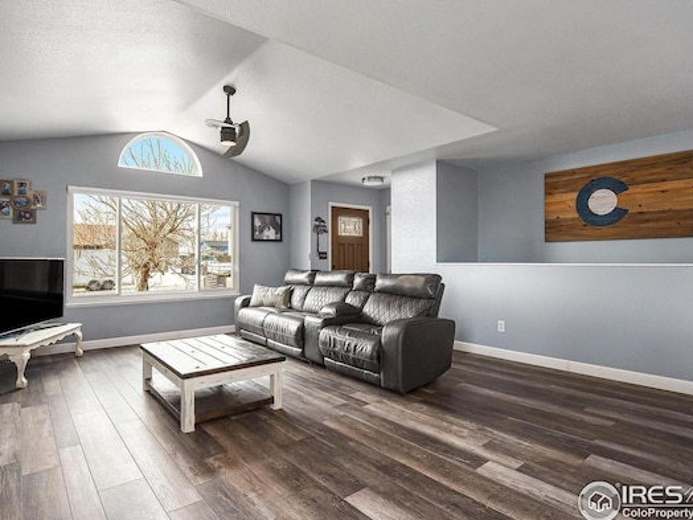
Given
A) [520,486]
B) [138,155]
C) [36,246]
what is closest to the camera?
[520,486]

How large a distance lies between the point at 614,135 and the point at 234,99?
4.02 meters

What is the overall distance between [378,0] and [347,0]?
0.17m

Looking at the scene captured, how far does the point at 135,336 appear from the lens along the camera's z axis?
5228 mm

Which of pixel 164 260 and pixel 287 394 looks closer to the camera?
pixel 287 394

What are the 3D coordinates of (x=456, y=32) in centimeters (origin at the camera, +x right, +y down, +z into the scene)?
(66, -139, 249)

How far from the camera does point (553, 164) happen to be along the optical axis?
16.9 ft

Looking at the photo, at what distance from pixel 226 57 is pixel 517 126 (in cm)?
283

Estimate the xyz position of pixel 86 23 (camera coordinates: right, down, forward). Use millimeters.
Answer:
(-1757, -1595, 2564)

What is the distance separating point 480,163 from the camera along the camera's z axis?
5.50 meters

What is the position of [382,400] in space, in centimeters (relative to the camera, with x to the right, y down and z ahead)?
(29, 115, 324)

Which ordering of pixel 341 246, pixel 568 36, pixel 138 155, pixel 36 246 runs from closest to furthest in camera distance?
1. pixel 568 36
2. pixel 36 246
3. pixel 138 155
4. pixel 341 246

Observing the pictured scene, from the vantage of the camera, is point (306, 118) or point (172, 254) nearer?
point (306, 118)

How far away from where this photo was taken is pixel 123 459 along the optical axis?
217 centimetres

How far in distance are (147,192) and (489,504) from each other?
5.39 m

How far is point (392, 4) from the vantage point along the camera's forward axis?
221 centimetres

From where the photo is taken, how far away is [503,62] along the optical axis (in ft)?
9.34

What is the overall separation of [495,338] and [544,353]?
1.80ft

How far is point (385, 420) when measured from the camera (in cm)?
283

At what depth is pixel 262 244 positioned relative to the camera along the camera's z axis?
6.69 m

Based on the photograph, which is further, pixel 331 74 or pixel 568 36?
pixel 331 74

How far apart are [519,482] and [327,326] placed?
7.56 ft

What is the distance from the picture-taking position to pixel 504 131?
418cm
